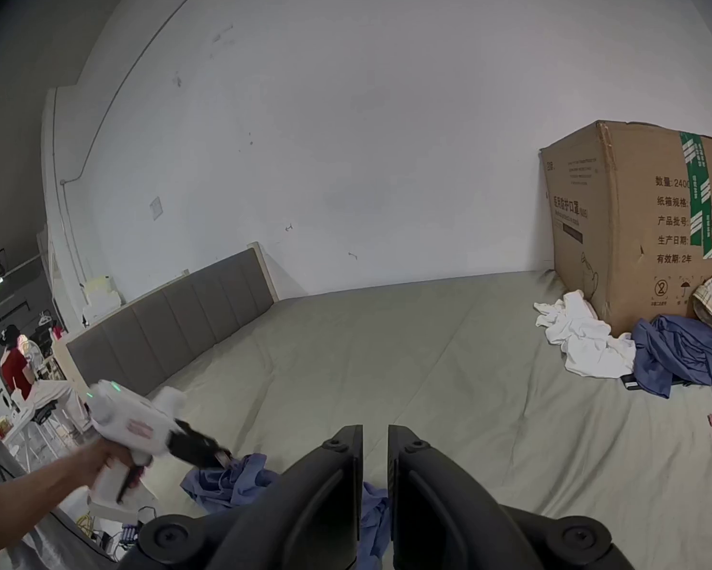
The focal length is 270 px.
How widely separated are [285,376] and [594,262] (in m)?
0.873

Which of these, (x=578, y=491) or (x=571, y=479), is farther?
(x=571, y=479)

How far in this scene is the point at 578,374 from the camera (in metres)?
0.392

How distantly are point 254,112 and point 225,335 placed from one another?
1.209 m

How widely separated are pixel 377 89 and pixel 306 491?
1.322 m

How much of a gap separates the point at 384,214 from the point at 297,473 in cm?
121.2

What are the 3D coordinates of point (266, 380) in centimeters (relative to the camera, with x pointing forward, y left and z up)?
(72.6, 26.1, -26.9)

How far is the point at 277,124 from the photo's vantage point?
1.254 meters

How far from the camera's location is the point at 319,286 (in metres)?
1.503

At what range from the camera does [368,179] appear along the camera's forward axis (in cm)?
118.0

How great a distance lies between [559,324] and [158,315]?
1412mm

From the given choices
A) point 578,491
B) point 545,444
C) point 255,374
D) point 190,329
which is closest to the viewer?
point 578,491

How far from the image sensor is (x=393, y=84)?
3.185 ft

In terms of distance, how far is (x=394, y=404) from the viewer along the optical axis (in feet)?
1.642

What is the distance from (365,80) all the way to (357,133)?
261 mm

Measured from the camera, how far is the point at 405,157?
1.078 metres

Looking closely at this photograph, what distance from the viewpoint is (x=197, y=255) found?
188.2 cm

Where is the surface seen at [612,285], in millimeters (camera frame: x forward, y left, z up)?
(404, -537, 19)

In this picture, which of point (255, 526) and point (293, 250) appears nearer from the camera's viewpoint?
point (255, 526)

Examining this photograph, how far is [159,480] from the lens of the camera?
1.315ft

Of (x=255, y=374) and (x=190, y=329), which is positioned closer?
(x=255, y=374)

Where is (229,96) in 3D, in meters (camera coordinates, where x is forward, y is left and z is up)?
(1.299, 0.770, 1.156)

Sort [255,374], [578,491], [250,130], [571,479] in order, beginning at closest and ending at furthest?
1. [578,491]
2. [571,479]
3. [255,374]
4. [250,130]
